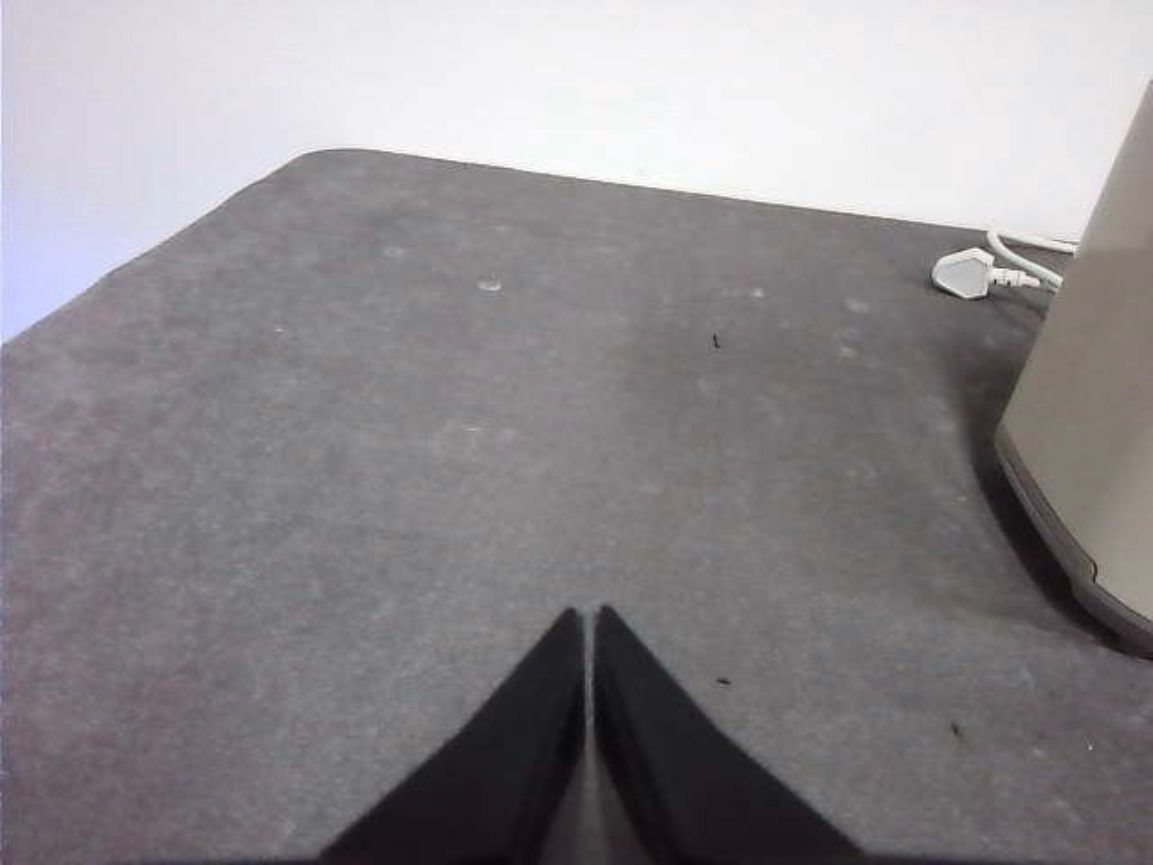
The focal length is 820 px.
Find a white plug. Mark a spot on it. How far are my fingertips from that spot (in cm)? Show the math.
Where the fingertips would meet: pixel (596, 630), depth ≈ 12.3 cm
White plug: pixel (966, 271), depth ≈ 57.0 cm
Forward = object depth - fingertip depth = 57.0 - 12.3 = 44.7 cm
Right of the fingertips ≈ 26.0 cm
Down from the fingertips ≈ -14.2 cm
Straight-line distance = sqrt(forward^2 + right^2 + down^2) = sqrt(44.7^2 + 26.0^2 + (-14.2)^2) = 53.6 cm
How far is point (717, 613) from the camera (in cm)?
29.5
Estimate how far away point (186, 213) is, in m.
0.763
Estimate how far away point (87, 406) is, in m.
0.365
